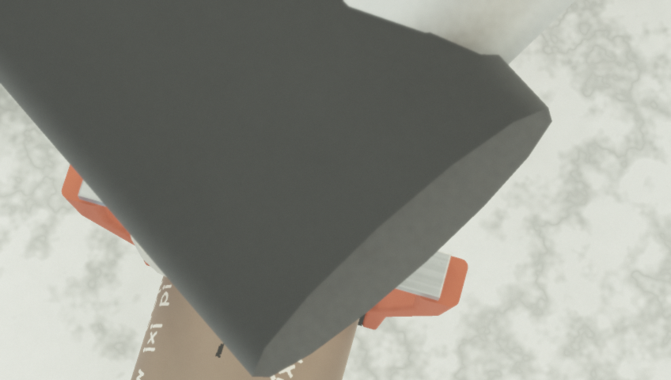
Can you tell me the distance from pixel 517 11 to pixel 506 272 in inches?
17.35

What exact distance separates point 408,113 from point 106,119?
0.071 metres

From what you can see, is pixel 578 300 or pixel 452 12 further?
pixel 578 300

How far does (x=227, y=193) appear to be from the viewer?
38.4 cm

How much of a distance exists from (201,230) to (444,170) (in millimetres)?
58

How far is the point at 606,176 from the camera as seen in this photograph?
846mm

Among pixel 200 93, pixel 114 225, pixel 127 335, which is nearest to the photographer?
pixel 200 93

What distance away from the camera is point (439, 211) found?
416mm

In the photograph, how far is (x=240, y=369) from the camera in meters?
0.618

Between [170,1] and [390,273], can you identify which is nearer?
[170,1]

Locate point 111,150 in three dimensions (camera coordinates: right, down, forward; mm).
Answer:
(-52, -9, 401)

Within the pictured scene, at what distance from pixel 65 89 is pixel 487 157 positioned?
3.91 inches

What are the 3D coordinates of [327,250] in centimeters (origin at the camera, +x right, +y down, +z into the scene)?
(-0.2, 1.3, 37.7)

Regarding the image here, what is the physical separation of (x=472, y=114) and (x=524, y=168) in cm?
46.4

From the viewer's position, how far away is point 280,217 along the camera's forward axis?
1.249ft

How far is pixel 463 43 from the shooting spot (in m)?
0.401

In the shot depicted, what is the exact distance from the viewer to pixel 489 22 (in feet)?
1.315

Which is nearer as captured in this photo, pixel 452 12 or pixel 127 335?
pixel 452 12

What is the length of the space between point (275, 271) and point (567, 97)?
494 mm

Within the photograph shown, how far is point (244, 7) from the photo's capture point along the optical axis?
0.386 m

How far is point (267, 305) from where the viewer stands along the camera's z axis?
38.8 centimetres

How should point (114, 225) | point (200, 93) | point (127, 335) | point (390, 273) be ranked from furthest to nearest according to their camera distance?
point (127, 335), point (114, 225), point (390, 273), point (200, 93)

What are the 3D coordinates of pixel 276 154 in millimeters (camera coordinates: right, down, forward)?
(-13, -8, 380)
